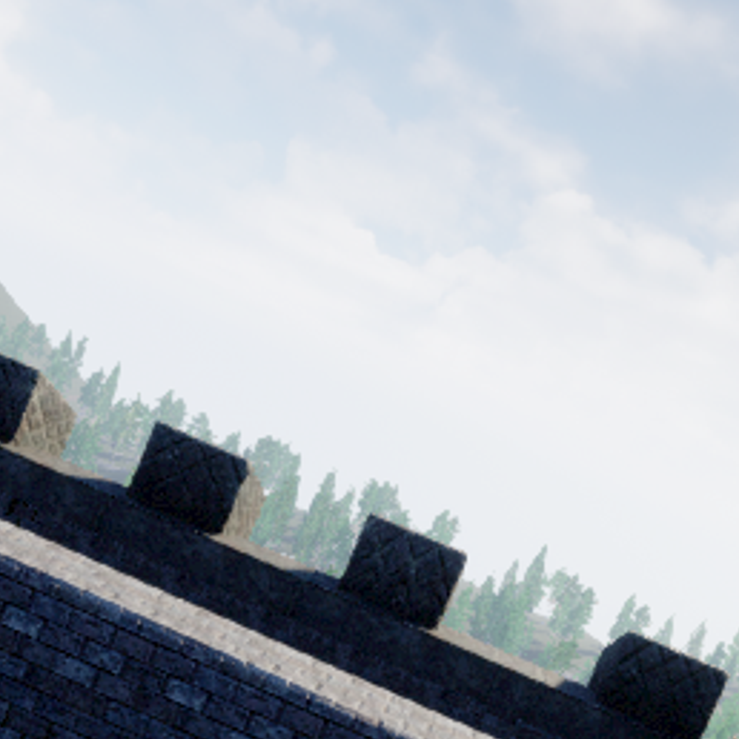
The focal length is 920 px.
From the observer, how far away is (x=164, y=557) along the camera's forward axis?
11.5 meters

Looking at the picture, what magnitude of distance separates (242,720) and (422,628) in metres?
4.24

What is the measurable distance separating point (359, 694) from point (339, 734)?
544mm

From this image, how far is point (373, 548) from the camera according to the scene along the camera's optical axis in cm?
1142

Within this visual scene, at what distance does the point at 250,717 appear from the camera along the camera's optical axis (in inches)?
281

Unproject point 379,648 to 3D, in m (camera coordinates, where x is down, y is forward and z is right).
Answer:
(3.49, 10.96, 0.14)

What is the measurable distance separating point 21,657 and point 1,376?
5.75 m

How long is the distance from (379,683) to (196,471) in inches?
140

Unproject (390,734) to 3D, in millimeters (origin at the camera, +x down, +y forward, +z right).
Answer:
(2922, 6947, 177)

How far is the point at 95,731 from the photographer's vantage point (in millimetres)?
7333

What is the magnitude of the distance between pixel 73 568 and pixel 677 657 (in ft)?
23.3

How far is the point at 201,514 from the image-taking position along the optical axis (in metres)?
11.8

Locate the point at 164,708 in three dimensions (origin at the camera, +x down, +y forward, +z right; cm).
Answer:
(278, 726, -164)

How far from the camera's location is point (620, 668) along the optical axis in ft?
35.2

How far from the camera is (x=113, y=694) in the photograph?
735cm

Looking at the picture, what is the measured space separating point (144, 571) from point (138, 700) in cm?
435

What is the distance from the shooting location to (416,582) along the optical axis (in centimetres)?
1129

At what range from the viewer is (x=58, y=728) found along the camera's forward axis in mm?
7385
